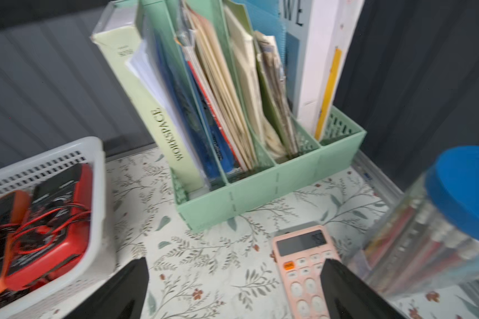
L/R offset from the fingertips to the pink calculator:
right: 4 inches
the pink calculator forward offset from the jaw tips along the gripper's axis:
6 inches
